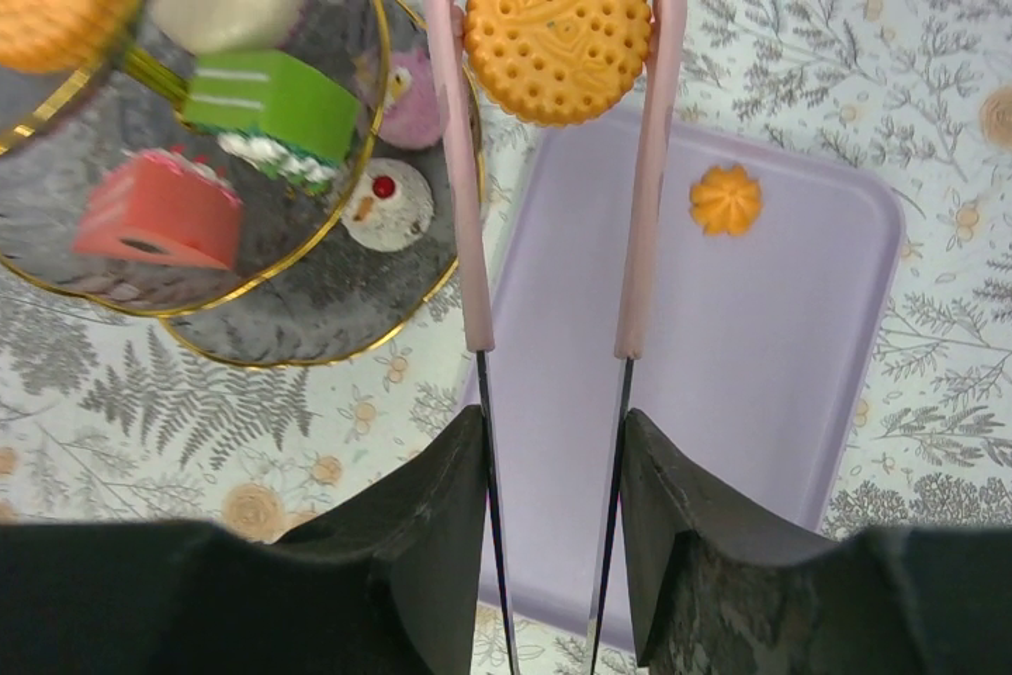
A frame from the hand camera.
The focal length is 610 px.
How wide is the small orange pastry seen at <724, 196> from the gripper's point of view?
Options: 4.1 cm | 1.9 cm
4.1 cm
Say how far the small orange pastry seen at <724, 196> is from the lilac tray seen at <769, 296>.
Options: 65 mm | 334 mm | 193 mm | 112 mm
65 mm
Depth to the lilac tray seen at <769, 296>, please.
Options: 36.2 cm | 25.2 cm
36.2 cm
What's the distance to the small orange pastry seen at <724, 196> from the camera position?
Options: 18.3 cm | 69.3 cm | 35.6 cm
35.6 cm
